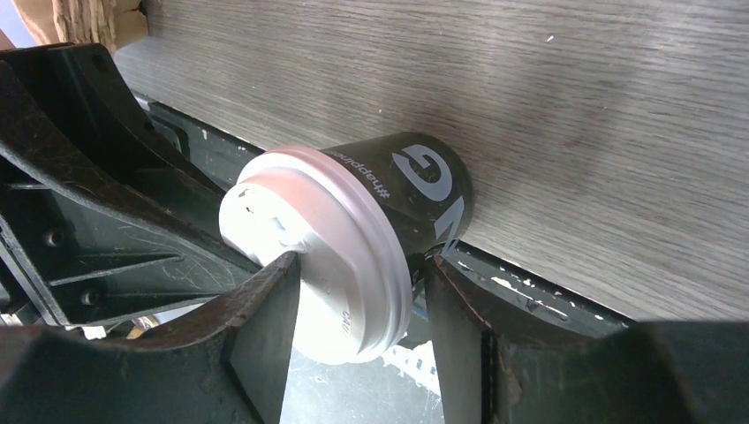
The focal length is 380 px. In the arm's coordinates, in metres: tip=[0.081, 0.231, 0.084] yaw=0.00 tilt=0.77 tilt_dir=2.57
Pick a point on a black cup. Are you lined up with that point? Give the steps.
Black cup: at (406, 167)
Spot straight below the gripper: (362, 263)
Gap right in the picture: about -0.007 m (measured parallel to the ground, though from here the point appears right of the landing spot)
Gap up in the picture: about 0.026 m
Picture right, in the arm's axes = (cos(yaw), sin(yaw)) = (cos(0.00), sin(0.00)) = (1.000, 0.000)
Picture up, in the arm's axes = (-sin(yaw), cos(yaw)) = (0.000, 1.000)
Move = gap right * picture right + gap up * picture up = -0.007 * (1.000, 0.000) + 0.026 * (0.000, 1.000) = (-0.007, 0.026) m
Target = tip + move = (0.081, 0.231) + (-0.007, 0.026) = (0.074, 0.257) m
Length of the move = sqrt((-0.007)^2 + 0.026^2) = 0.027 m
Lined up (within 0.02 m)? 0.027 >= 0.02, so no
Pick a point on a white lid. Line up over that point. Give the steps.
White lid: at (300, 207)
Spot straight below the gripper: (362, 263)
Gap right in the picture: about -0.012 m
Gap up in the picture: about 0.028 m
Picture right, in the arm's axes = (cos(yaw), sin(yaw)) = (cos(0.00), sin(0.00)) = (1.000, 0.000)
Picture up, in the arm's axes = (-sin(yaw), cos(yaw)) = (0.000, 1.000)
Move = gap right * picture right + gap up * picture up = -0.012 * (1.000, 0.000) + 0.028 * (0.000, 1.000) = (-0.012, 0.028) m
Target = tip + move = (0.081, 0.231) + (-0.012, 0.028) = (0.069, 0.259) m
Length of the move = sqrt((-0.012)^2 + 0.028^2) = 0.030 m
Lined up already (within 0.02 m)? 0.030 >= 0.02, so no
